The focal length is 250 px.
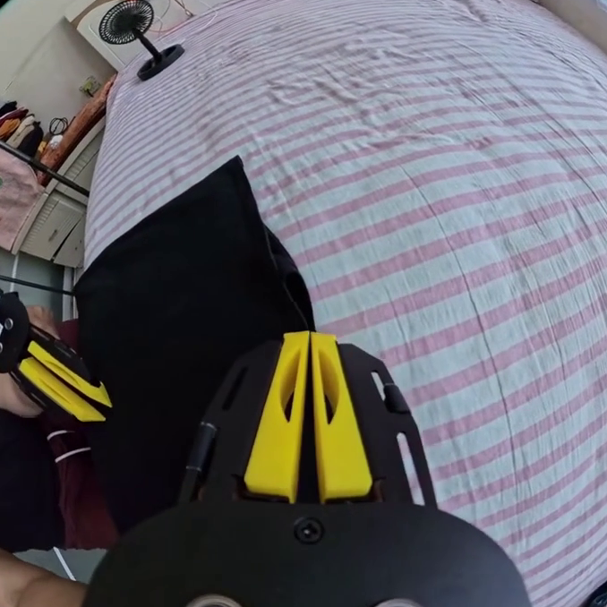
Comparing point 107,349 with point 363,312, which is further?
point 107,349

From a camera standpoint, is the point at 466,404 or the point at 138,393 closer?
the point at 466,404

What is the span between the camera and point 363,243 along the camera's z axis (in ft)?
1.007

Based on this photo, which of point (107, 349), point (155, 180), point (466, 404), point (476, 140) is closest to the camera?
point (466, 404)

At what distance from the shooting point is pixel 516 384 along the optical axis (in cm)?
22.5

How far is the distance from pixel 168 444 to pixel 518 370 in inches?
19.38

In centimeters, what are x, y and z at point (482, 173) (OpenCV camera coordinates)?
(26.6, -20.7, 30.1)

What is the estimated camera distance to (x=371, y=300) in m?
0.289

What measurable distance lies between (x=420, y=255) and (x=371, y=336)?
0.115 meters

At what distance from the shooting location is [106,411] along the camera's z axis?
358mm

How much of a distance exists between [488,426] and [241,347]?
32.1cm

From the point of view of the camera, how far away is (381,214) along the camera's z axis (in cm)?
31.0

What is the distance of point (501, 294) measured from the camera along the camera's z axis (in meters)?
0.255

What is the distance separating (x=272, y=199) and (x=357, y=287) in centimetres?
20.1

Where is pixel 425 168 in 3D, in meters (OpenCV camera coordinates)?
(0.175, -0.202, 0.319)

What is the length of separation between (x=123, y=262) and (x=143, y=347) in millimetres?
191

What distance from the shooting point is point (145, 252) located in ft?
1.356

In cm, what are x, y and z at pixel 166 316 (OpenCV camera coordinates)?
(-21.6, 1.5, 36.3)

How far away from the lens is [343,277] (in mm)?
305

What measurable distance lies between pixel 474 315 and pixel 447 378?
0.082 meters

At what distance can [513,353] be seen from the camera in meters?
0.235

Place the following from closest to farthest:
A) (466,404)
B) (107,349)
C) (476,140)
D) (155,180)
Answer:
(466,404)
(476,140)
(107,349)
(155,180)

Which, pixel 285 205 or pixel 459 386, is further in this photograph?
pixel 285 205
